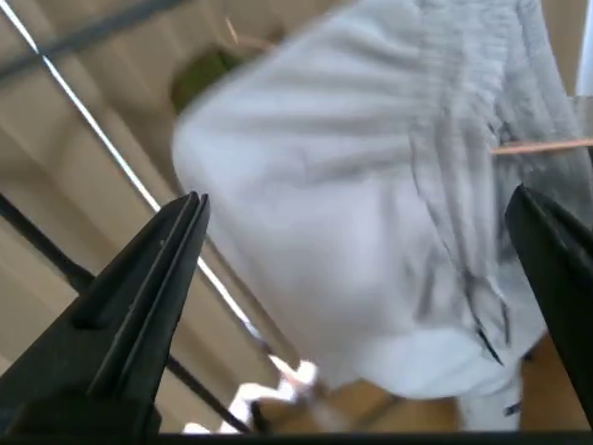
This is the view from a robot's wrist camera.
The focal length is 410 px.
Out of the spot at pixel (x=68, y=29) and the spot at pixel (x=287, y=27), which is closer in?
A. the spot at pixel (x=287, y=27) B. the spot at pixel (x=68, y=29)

B

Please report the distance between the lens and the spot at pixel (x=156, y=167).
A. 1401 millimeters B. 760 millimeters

B

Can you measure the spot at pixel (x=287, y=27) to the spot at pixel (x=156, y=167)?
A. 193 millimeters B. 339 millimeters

B

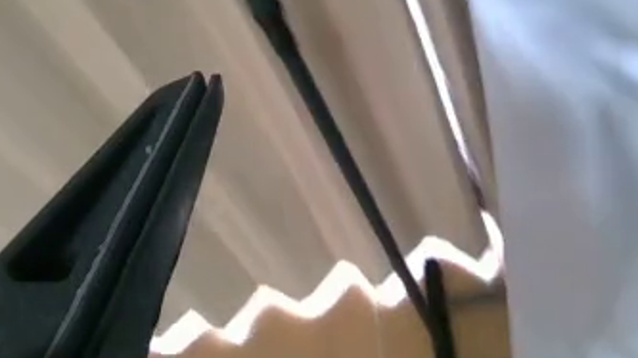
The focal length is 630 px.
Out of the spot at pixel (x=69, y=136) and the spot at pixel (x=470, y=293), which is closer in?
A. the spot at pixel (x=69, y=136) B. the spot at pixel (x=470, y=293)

A

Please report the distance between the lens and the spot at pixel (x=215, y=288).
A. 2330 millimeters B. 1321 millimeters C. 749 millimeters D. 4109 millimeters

B

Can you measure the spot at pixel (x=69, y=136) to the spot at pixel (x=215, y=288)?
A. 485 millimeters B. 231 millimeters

A

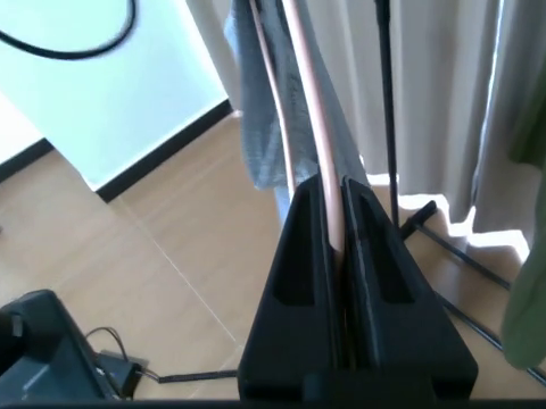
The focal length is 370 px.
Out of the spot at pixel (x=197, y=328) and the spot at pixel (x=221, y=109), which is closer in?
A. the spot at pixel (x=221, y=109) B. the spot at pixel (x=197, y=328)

B

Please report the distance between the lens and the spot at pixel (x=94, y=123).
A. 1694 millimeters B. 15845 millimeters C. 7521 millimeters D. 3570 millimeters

A

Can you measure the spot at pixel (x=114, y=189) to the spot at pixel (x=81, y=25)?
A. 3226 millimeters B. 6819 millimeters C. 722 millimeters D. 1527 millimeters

C

